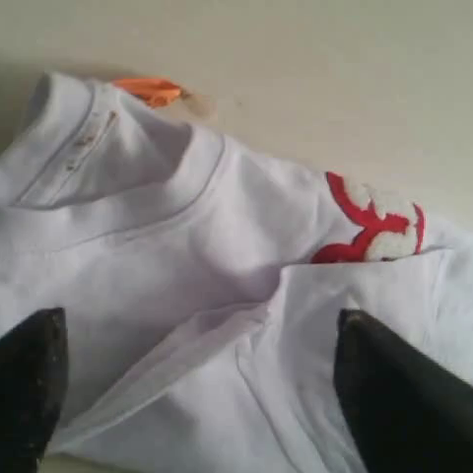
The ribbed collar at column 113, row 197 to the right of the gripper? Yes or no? No.
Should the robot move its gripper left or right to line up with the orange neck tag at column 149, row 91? Left.
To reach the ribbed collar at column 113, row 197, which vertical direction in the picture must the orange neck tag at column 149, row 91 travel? Down.
